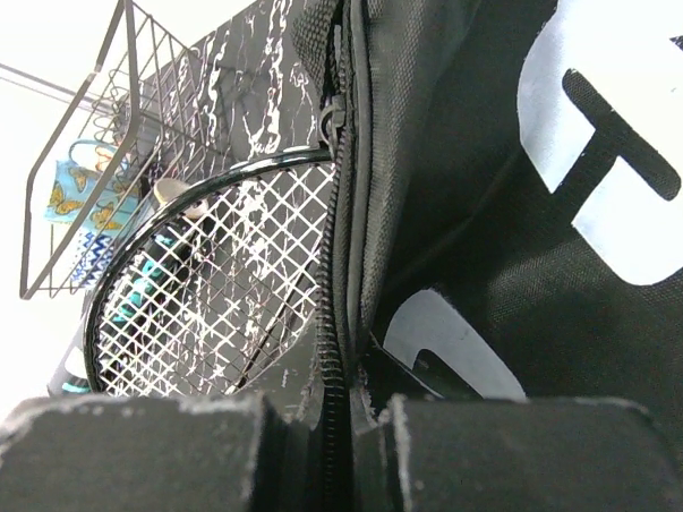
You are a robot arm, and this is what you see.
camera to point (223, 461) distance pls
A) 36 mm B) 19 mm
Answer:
A)
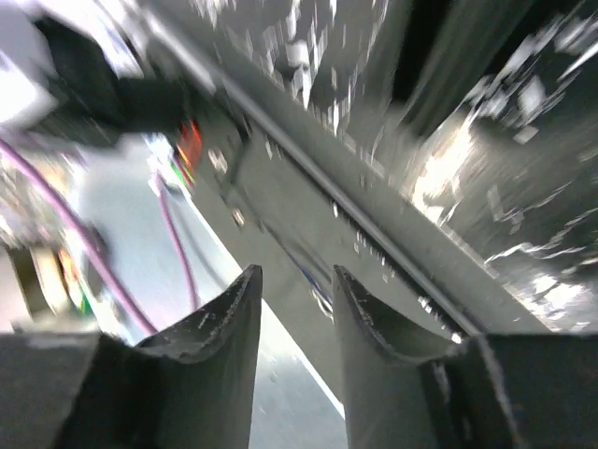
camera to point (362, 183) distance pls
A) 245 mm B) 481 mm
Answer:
A)
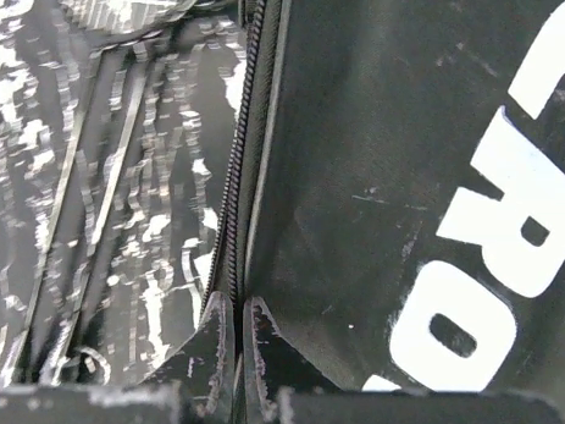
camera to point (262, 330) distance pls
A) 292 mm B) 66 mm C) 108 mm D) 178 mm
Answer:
C)
